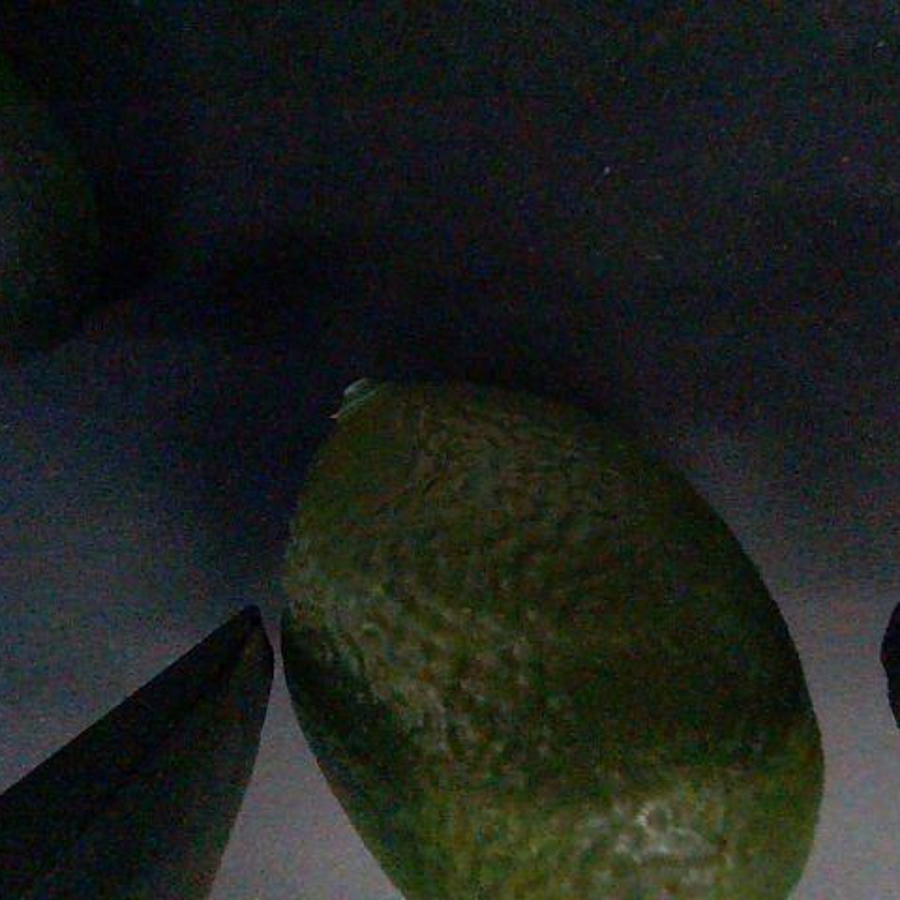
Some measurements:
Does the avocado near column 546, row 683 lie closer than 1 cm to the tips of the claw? no
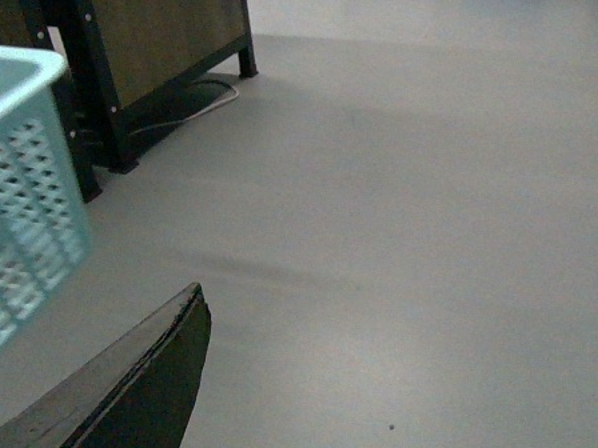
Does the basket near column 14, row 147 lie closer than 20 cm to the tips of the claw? no
